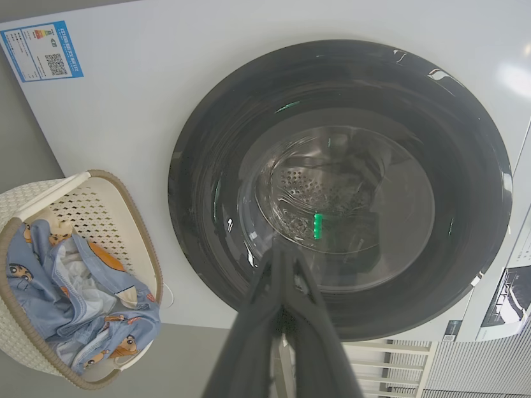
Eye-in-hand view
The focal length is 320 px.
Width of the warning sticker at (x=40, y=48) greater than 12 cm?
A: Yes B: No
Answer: B
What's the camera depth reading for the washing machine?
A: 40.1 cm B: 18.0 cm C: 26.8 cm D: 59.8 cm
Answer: A
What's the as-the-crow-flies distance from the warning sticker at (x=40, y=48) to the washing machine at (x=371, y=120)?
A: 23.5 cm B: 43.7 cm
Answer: B
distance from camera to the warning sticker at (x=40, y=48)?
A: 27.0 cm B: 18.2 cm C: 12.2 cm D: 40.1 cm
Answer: D
